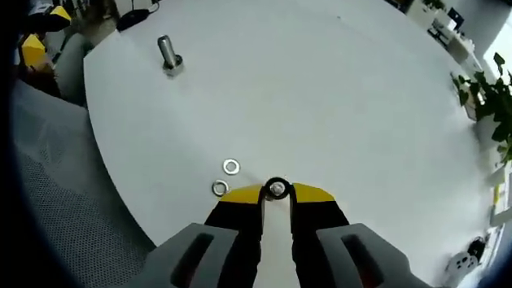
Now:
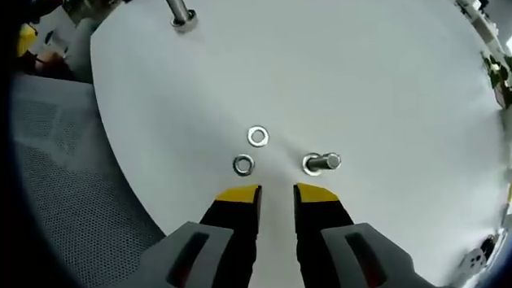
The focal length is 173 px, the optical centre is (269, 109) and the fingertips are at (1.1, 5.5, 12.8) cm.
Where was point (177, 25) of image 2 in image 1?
[167, 68]
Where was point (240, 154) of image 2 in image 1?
[217, 180]
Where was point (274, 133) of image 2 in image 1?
[244, 164]
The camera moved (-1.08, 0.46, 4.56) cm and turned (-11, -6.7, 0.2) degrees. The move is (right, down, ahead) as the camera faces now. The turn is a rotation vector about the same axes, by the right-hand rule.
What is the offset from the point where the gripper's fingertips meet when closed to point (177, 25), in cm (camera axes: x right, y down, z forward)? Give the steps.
Match in image 1: (167, 68)
Lens distortion: too large to triangulate
Estimated depth ≈ 18.9 cm
Right of the camera ≈ -12.3 cm
Down from the camera ≈ -11.3 cm
From the fingertips = (right, down, depth) - fingertips = (-12.3, -11.3, 18.9) - (1.1, 5.5, 12.8) = (-13.4, -16.8, 6.1) cm
Between the fingers? no
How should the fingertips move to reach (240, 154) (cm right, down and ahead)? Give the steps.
Match in image 1: (217, 180)
Lens distortion: too large to triangulate
Estimated depth ≈ 14.8 cm
Right of the camera ≈ -2.6 cm
Down from the camera ≈ 4.1 cm
From the fingertips = (right, down, depth) - fingertips = (-2.6, 4.1, 14.8) - (1.1, 5.5, 12.8) = (-3.7, -1.4, 2.0) cm
Between the fingers? no
